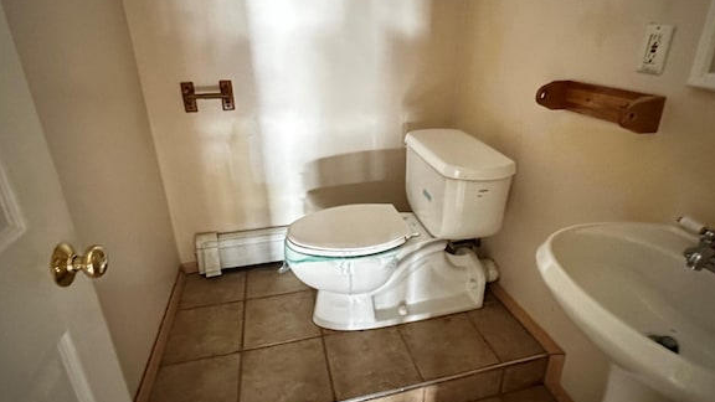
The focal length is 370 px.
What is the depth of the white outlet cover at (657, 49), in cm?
88.8
